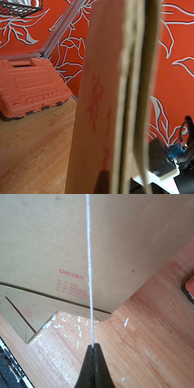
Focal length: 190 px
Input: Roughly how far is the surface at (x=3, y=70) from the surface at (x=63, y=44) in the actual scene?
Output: Somewhere around 34.9 centimetres.
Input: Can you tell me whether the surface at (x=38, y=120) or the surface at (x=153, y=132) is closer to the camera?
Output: That's the surface at (x=38, y=120).
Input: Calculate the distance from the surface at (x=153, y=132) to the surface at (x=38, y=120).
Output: Looks like 45.4 centimetres.
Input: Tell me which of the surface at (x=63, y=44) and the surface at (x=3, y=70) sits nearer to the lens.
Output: The surface at (x=3, y=70) is nearer the lens.
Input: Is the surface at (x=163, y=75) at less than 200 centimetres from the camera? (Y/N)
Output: Y
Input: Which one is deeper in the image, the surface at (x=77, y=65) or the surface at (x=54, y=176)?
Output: That's the surface at (x=77, y=65).
